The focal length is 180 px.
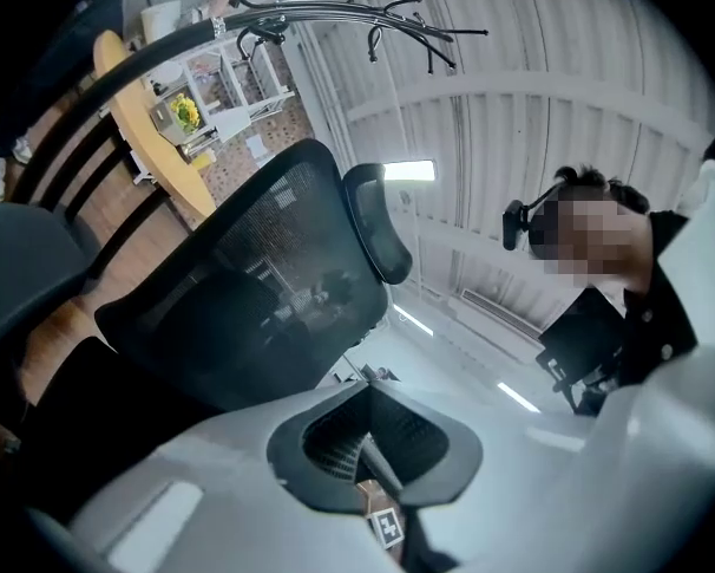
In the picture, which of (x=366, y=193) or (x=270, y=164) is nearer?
(x=270, y=164)

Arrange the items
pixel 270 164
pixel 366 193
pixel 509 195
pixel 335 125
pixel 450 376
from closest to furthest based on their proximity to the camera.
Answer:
pixel 270 164 → pixel 366 193 → pixel 509 195 → pixel 335 125 → pixel 450 376

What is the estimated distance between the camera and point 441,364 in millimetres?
3176

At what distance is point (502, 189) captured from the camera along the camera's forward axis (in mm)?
1176

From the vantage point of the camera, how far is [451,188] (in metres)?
1.570

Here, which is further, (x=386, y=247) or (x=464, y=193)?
(x=464, y=193)

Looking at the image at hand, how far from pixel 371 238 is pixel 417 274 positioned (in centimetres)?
241.8

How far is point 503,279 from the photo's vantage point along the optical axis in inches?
65.19

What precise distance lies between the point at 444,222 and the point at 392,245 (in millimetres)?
1821

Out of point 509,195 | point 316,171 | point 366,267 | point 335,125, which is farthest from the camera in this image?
point 335,125

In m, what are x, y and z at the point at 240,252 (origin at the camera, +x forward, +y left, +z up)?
(0.244, 0.180, 0.053)

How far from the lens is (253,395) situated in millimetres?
310

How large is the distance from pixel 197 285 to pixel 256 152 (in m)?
2.319

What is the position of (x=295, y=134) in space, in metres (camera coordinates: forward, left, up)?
(1.769, 0.777, 1.902)

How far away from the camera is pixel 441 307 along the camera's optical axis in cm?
261.3

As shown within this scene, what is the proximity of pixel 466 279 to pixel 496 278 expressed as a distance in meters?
0.405

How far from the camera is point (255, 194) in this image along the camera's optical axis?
0.233 metres

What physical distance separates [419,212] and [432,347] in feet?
8.927

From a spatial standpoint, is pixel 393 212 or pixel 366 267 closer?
pixel 366 267

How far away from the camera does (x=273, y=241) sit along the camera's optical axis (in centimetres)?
28.1

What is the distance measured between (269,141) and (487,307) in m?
3.303

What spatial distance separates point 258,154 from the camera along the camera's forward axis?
1.659 meters

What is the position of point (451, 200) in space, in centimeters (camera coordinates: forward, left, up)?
(165.4, -99.0, 91.9)
